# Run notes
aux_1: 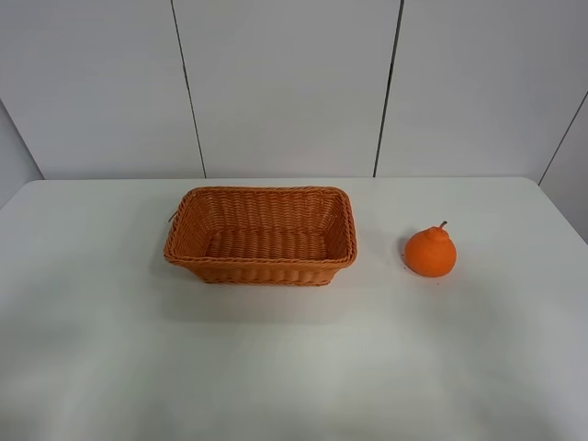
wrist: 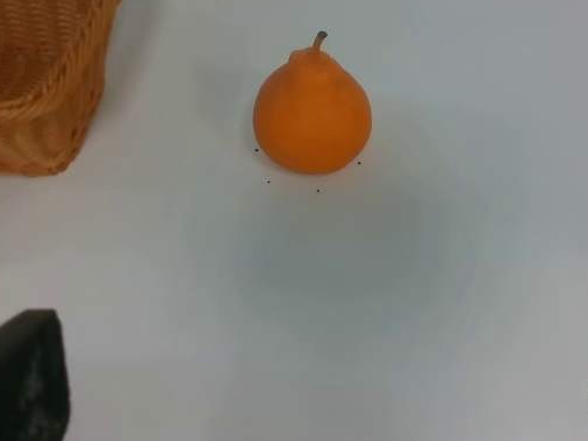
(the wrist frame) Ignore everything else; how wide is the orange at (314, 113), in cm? 8.5
